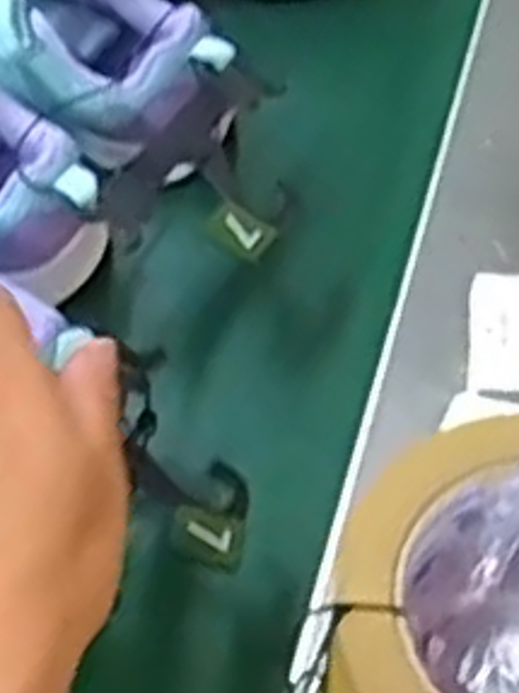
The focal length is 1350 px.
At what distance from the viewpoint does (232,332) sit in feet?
1.719

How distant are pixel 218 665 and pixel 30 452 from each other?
0.155 meters

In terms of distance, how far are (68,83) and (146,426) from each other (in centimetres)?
16.0

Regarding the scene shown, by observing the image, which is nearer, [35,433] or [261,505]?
[35,433]

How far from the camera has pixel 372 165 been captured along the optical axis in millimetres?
595

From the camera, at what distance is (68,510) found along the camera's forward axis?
338 mm

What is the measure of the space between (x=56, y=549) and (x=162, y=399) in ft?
0.626

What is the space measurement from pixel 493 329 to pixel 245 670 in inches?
5.75

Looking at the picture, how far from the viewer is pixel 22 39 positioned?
538 mm

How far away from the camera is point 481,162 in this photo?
54.9 cm

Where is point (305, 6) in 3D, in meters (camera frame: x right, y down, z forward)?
(0.021, -0.159, 0.640)

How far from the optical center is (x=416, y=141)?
24.14 inches

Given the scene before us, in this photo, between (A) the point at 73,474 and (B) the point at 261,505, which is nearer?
(A) the point at 73,474

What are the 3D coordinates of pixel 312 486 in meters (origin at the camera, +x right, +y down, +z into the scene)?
(0.020, 0.052, 0.501)

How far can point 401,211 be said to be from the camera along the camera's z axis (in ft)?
1.939

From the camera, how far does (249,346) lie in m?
0.523

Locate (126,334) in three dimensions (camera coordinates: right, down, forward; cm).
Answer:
(-5.2, -0.5, 53.0)

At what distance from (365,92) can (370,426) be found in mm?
198

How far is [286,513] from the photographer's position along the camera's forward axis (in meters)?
0.495

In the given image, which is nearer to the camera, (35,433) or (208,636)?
(35,433)

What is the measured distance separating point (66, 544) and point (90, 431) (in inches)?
1.58
